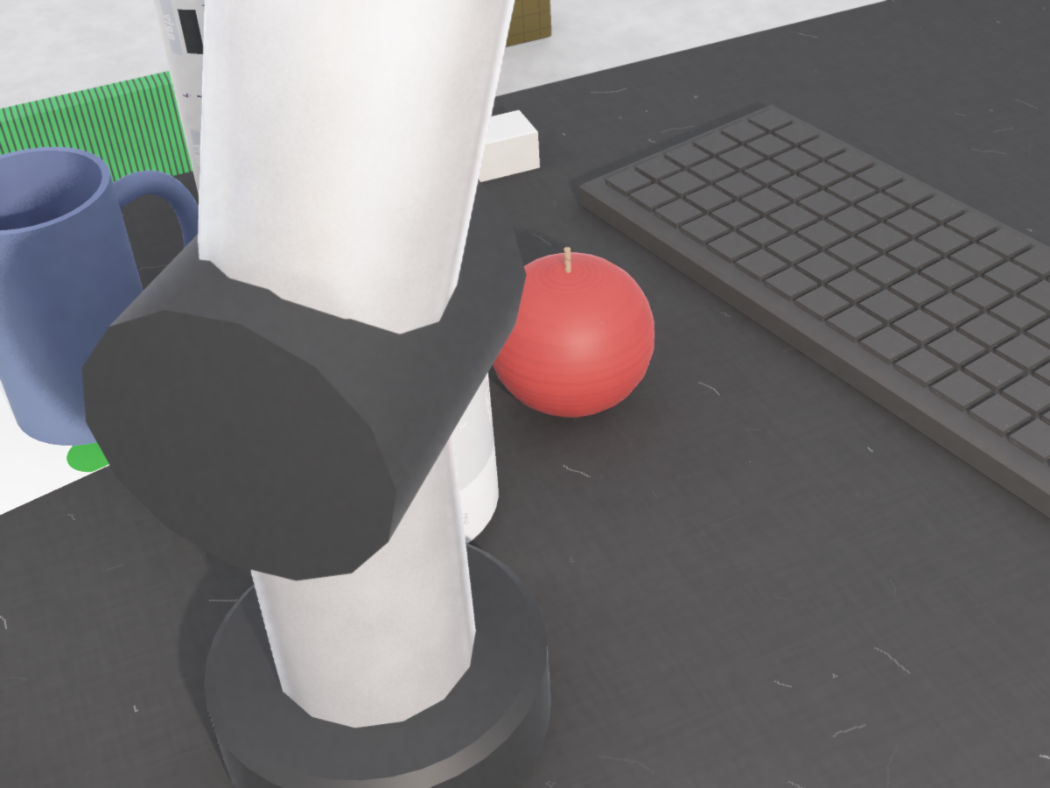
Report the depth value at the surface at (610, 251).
Around 0.651 m.

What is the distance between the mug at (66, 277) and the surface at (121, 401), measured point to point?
Around 0.213 m.

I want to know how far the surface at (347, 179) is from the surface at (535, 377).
Around 0.254 m.

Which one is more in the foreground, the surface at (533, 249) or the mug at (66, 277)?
The mug at (66, 277).

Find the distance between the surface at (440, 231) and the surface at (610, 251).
Around 0.357 m.

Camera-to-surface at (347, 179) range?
Around 0.276 m.

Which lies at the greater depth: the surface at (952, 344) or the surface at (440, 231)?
The surface at (952, 344).

